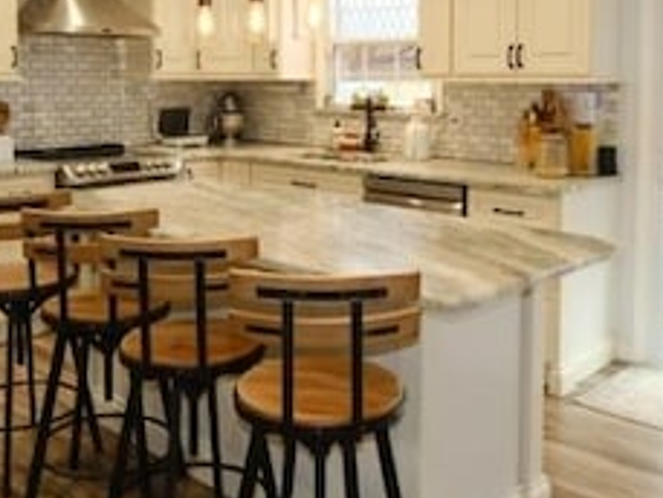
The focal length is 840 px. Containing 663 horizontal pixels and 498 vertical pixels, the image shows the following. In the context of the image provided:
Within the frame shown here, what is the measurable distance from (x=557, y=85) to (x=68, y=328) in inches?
112

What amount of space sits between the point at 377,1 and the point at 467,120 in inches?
40.5

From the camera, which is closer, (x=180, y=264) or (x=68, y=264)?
(x=180, y=264)

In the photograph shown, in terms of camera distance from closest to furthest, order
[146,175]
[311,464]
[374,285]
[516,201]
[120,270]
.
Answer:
[374,285]
[120,270]
[311,464]
[516,201]
[146,175]

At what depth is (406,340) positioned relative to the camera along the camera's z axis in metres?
2.05

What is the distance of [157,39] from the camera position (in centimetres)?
541

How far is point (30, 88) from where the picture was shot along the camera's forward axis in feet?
17.2

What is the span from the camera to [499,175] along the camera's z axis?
13.8 feet

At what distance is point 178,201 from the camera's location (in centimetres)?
338

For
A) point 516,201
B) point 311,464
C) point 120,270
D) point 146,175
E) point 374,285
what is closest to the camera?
point 374,285

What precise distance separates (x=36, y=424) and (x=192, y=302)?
1.15 metres

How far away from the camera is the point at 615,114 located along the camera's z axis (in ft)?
13.9

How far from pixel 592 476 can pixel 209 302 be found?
5.34 feet

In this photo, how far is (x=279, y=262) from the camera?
2430 mm

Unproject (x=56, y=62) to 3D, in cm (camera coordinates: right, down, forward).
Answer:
(-181, -123, 533)

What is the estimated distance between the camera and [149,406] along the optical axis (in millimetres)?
3332

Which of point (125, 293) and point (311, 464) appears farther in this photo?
point (311, 464)

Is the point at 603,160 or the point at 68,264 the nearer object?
the point at 68,264

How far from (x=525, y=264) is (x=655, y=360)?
2.31 meters

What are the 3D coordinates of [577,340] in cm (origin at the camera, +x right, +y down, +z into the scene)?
(118, 42, 418)

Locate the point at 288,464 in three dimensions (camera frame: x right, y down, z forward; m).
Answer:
(-0.12, 0.54, 2.25)

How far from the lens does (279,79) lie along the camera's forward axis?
5.62m

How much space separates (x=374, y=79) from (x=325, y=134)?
1.74ft
